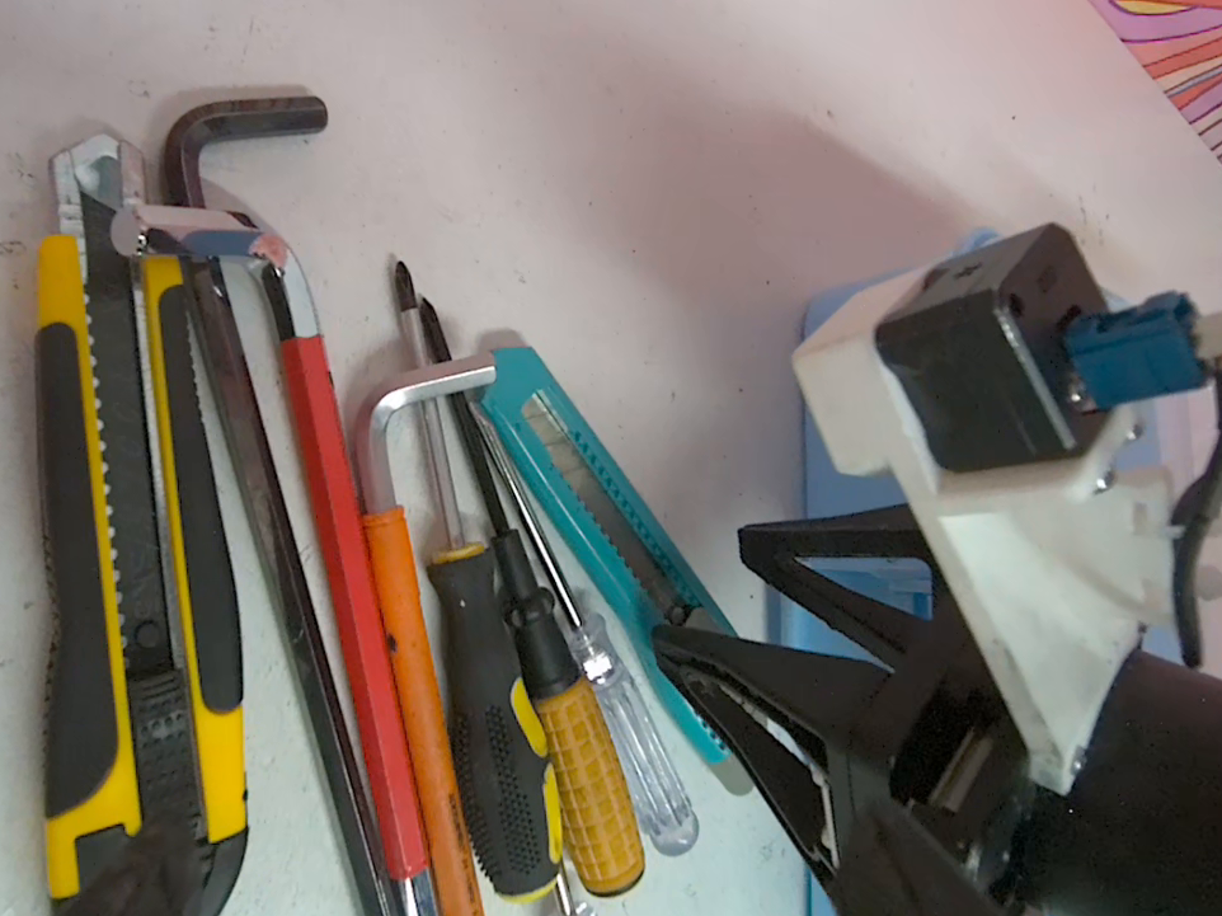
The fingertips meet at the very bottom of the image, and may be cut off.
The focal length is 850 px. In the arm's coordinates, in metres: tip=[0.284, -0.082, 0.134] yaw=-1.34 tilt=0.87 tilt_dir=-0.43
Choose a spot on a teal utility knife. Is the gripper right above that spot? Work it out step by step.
Teal utility knife: at (647, 582)
Going straight down, the gripper lands at: (202, 714)
Error right in the picture: about 0.139 m
Error up in the picture: about 0.022 m
Picture right, in the arm's axes = (cos(yaw), sin(yaw)) = (cos(-1.34), sin(-1.34)) = (0.229, -0.973)
Picture up, in the arm's axes = (-sin(yaw), cos(yaw)) = (0.973, 0.229)
Move = error right * picture right + error up * picture up = 0.139 * (0.229, -0.973) + 0.022 * (0.973, 0.229) = (0.053, -0.130) m
Target = tip + move = (0.284, -0.082) + (0.053, -0.130) = (0.337, -0.212) m
Length of the move = sqrt(0.053^2 + (-0.130)^2) = 0.140 m
Lined up (within 0.02 m)? 0.140 >= 0.02, so no
